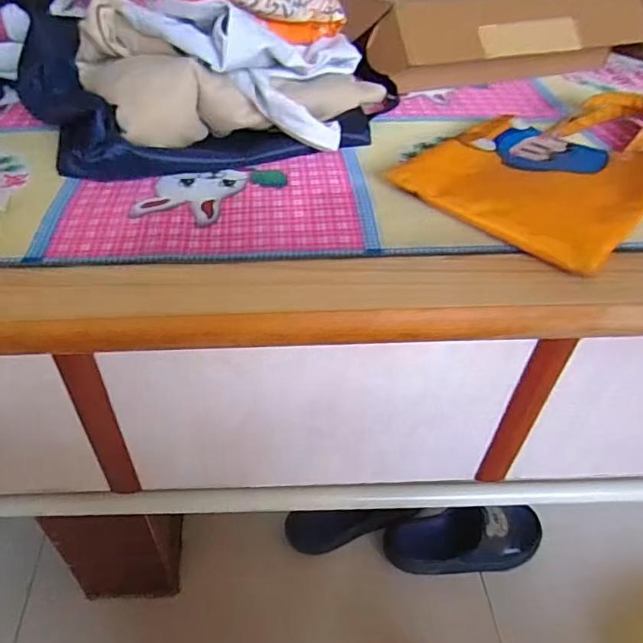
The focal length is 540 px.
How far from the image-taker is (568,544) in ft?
3.205

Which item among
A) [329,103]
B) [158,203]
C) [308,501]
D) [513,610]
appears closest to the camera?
[158,203]

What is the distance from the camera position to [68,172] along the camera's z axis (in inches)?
22.48

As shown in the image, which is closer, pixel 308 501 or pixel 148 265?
pixel 148 265

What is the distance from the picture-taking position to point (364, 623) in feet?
2.742

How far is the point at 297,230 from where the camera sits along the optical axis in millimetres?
499

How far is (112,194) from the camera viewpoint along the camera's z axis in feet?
1.759

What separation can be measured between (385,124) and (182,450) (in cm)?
45.8

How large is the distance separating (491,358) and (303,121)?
0.971 feet

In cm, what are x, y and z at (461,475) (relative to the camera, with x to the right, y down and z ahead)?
(15.9, 17.9, 62.2)

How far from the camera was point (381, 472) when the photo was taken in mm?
609

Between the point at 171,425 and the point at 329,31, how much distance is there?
0.467 metres

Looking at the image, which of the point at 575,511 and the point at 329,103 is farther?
the point at 575,511

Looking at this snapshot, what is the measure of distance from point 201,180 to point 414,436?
13.64 inches

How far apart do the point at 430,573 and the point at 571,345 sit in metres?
0.621

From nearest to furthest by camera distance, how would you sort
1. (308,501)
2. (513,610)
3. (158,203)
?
(158,203)
(308,501)
(513,610)

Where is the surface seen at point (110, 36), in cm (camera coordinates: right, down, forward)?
(-23.9, -31.8, 62.3)

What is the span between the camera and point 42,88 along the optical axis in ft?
2.157

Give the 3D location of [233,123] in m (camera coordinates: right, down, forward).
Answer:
(-0.096, -0.209, 0.595)

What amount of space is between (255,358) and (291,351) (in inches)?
1.35

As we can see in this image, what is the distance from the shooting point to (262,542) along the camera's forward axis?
918 mm

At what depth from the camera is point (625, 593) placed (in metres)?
0.947

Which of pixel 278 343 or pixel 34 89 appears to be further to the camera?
pixel 34 89
